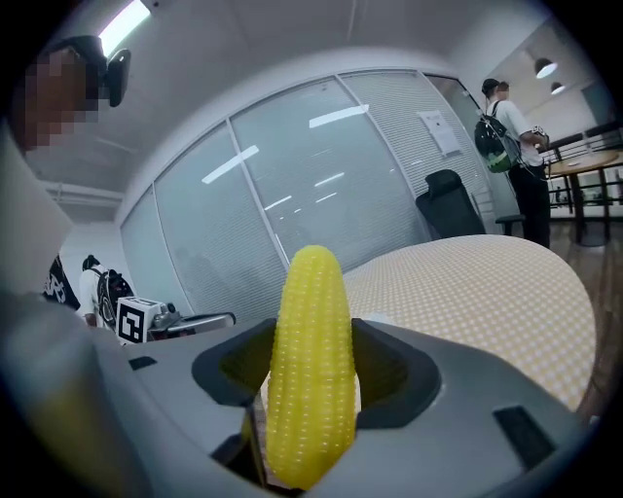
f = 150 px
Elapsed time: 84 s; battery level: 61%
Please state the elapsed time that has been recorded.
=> 84 s
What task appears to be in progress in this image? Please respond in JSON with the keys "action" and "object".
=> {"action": "holding with a gripper", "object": "yellow corn cob"}
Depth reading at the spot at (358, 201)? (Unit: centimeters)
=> approximately 97.6 cm
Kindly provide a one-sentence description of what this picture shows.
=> A fisheye view shows a gripper holding a yellow corn cob near a table with a checked covering, in an indoor space with frosted glass panels, a black chair and people wearing backpacks.
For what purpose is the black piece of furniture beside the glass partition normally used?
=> Sitting
